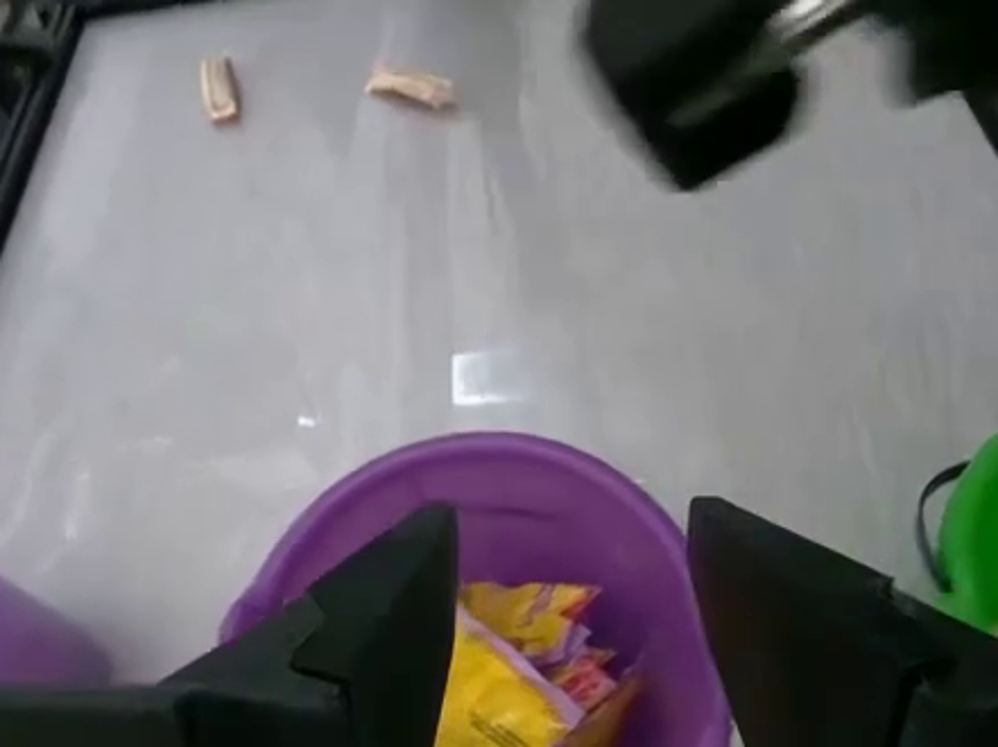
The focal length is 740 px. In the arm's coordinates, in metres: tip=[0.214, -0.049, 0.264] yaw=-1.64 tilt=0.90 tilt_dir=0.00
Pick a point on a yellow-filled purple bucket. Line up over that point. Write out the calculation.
Yellow-filled purple bucket: at (512, 530)
Spot straight below the gripper: (575, 728)
Gap right in the picture ≈ -0.024 m
Gap up in the picture ≈ 0.082 m
Picture right, in the arm's axes = (cos(yaw), sin(yaw)) = (cos(-1.64), sin(-1.64)) = (-0.069, -0.998)
Picture up, in the arm's axes = (-sin(yaw), cos(yaw)) = (0.998, -0.069)
Move = gap right * picture right + gap up * picture up = -0.024 * (-0.069, -0.998) + 0.082 * (0.998, -0.069) = (0.083, 0.018) m
Goal = tip + move = (0.214, -0.049) + (0.083, 0.018) = (0.297, -0.031) m
Length of the move = sqrt(0.083^2 + 0.018^2) = 0.085 m
Lined up before moving (within 0.02 m)? 0.085 >= 0.02, so no
